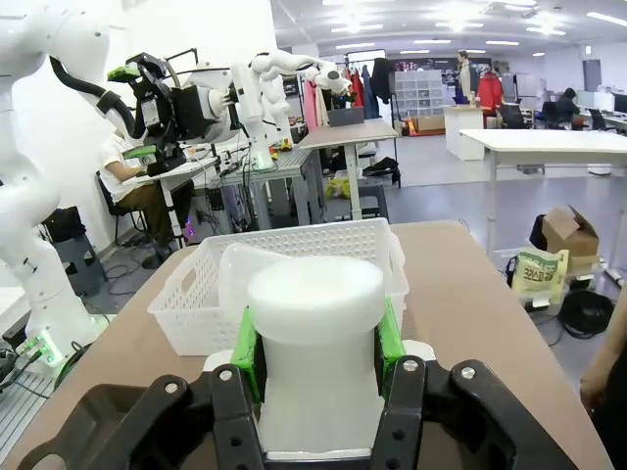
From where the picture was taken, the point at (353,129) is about 2657mm away.
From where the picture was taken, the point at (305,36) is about 5274mm away.
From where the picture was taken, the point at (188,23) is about 3370mm away.
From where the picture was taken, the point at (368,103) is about 4181mm away.
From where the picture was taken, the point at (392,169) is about 4083mm away.
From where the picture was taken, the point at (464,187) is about 3756mm away.
